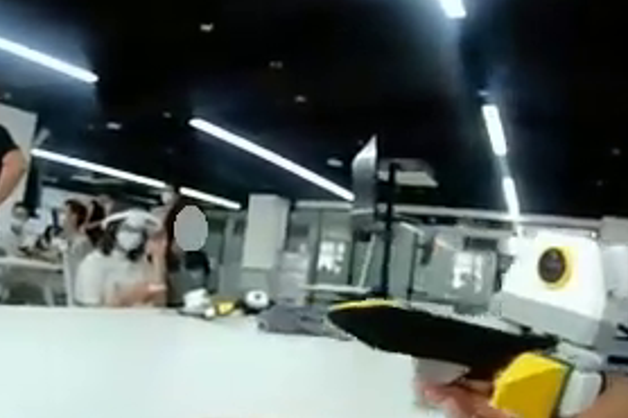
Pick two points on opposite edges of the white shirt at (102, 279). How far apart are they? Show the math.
Actual size ≈ 29.8 cm
Opposite edges: (75, 279), (147, 279)
Size in the image = 147 − 75 = 72 px
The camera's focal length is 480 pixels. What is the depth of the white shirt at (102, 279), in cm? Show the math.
Depth = focal length × actual size ÷ size in the image = 480 × 29.8 ÷ 72 = 198.7 cm
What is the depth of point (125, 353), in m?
0.857
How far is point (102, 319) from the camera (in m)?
1.203
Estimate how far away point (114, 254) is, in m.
1.946
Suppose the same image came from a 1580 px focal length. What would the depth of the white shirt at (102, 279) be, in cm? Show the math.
Depth = focal length × actual size ÷ size in the image = 1580 × 29.8 ÷ 72 = 653.9 cm
